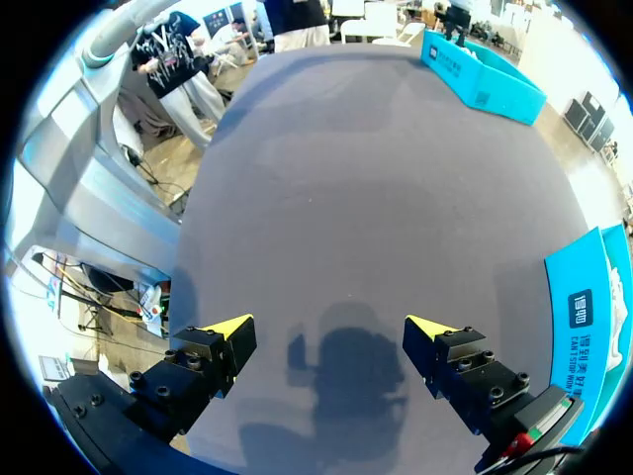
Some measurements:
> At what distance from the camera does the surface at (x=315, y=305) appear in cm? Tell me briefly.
24.2 cm.
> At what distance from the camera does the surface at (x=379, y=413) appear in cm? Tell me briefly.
18.4 cm.
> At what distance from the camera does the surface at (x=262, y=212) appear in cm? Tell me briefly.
29.7 cm.
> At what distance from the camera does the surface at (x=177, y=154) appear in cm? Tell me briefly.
162.1 cm.
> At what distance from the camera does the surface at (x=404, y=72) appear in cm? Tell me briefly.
43.9 cm.
